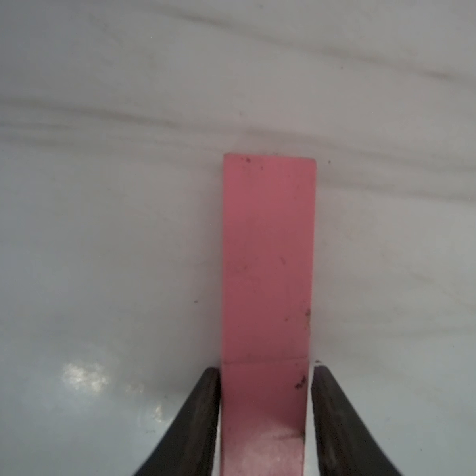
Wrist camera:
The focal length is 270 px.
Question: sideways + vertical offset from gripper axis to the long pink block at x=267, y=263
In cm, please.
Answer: 0.0 left, 4.5 up

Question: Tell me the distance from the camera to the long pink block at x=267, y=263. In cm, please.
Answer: 7.9

